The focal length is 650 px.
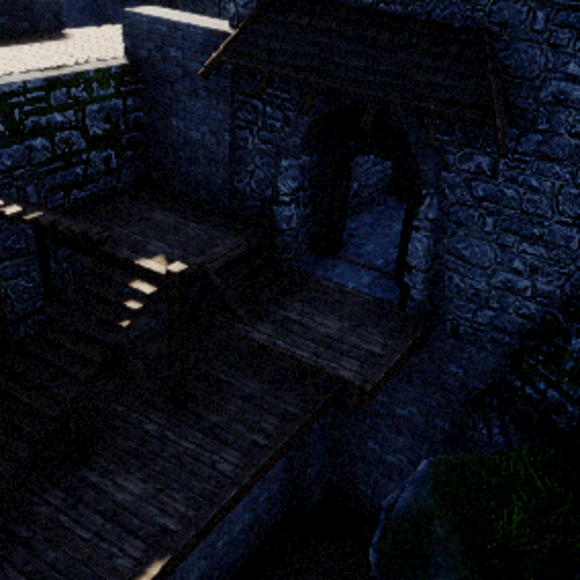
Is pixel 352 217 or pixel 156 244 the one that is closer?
pixel 156 244

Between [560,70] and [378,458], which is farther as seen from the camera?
[378,458]

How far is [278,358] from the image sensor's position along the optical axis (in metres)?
15.7

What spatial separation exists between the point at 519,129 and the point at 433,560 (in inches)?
285

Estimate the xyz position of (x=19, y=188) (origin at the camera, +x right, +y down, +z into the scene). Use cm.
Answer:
(-533, -199, 1345)

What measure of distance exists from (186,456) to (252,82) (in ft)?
25.2

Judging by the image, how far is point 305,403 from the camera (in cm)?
1434

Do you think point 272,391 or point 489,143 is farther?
point 272,391

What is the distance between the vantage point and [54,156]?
13900 mm

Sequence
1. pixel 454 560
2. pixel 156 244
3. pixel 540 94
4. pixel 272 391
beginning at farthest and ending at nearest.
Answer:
pixel 272 391, pixel 156 244, pixel 540 94, pixel 454 560

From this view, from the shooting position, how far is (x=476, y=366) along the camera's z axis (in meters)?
13.2

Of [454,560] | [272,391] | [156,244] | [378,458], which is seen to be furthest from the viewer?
[378,458]

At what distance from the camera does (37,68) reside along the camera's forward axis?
44.5 ft

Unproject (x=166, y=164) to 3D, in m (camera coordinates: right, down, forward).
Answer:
(-2.88, -2.96, 15.85)

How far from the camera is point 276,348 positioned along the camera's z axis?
12.0 m

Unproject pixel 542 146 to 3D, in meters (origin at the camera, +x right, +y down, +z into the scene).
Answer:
(4.32, -2.44, 10.95)

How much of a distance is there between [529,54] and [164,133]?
8.41 m

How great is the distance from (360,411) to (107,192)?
782cm

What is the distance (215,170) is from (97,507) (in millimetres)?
7596

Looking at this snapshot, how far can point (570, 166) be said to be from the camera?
1082 centimetres

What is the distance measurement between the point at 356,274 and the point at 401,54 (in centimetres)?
510

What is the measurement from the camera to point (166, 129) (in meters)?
15.4

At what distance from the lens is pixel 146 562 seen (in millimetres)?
10635
